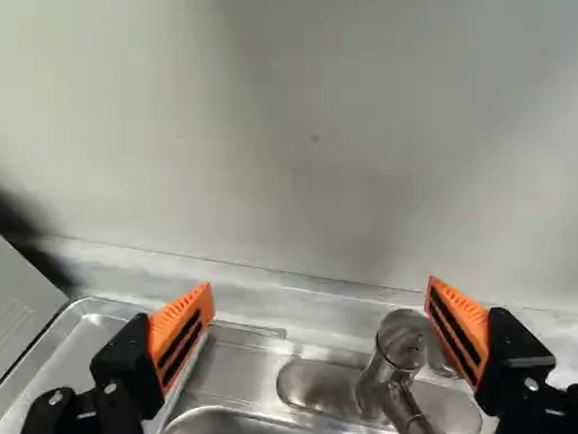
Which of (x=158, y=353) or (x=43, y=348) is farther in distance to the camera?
(x=43, y=348)

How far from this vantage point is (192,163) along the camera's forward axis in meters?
0.295

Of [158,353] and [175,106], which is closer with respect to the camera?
[158,353]

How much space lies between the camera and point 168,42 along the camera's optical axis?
221 millimetres

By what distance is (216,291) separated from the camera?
0.406m

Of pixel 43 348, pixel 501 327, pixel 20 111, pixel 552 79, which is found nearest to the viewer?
pixel 501 327

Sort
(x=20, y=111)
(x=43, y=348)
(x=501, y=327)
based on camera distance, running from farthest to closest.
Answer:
(x=43, y=348) → (x=20, y=111) → (x=501, y=327)

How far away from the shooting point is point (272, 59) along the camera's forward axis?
8.24 inches

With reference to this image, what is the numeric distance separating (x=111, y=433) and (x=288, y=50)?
231mm

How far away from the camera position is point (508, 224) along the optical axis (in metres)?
0.248

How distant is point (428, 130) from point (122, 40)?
0.832 feet

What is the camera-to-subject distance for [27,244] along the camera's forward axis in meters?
0.463

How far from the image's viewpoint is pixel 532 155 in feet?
0.662

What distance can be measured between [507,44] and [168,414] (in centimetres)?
49.1

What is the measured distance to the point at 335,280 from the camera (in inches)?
14.56

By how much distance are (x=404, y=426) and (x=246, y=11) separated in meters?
0.330

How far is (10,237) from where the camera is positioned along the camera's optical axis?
18.63 inches

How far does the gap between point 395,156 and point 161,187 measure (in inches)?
10.24

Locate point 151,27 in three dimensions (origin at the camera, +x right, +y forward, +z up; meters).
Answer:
(-0.102, 0.218, 0.142)

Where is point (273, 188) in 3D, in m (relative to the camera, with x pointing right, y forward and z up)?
(-0.016, 0.291, 0.030)

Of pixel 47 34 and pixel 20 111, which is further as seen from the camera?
pixel 20 111

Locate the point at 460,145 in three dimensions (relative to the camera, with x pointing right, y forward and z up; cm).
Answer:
(14.1, 21.2, 5.9)

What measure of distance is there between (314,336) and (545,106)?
37.9 centimetres
